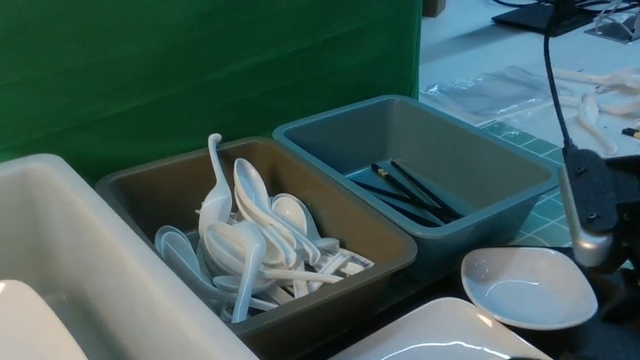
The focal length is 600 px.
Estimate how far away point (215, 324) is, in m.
0.407
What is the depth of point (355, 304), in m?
0.561
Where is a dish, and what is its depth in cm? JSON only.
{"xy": [527, 285], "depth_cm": 64.3}
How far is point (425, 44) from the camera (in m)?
1.370
